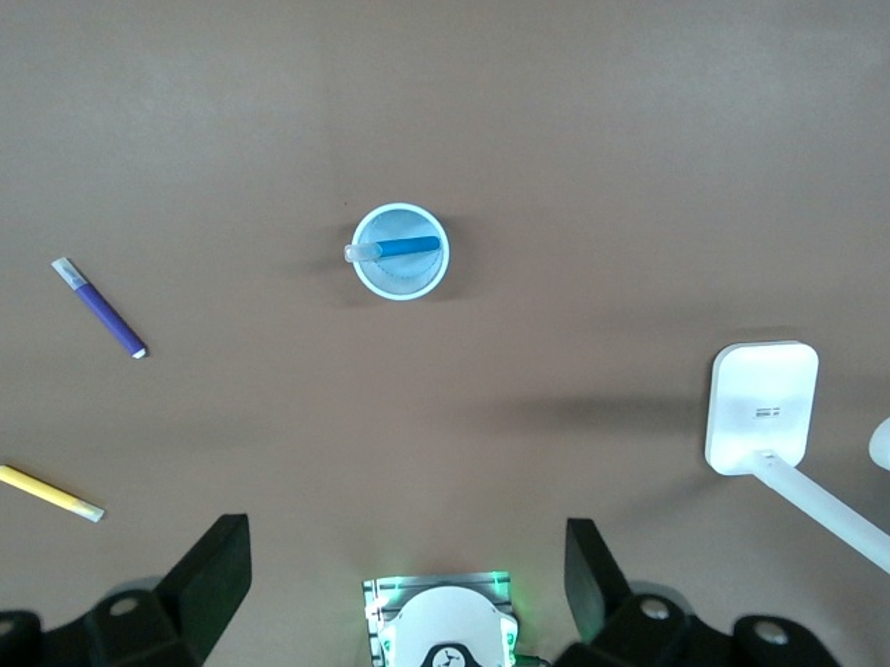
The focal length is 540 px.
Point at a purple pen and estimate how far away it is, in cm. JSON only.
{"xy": [85, 291], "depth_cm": 58.6}
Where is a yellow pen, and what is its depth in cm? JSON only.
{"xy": [10, 475], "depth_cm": 64.9}
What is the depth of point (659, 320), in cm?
62.4
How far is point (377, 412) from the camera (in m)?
0.646
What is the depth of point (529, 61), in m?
0.543
